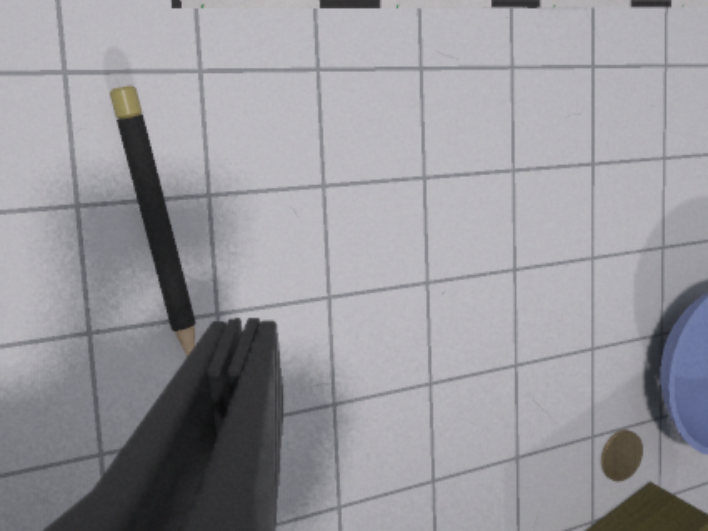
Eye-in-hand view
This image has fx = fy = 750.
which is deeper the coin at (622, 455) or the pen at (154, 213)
the coin

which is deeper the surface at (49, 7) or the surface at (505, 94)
the surface at (505, 94)

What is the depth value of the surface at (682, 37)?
12.4 inches

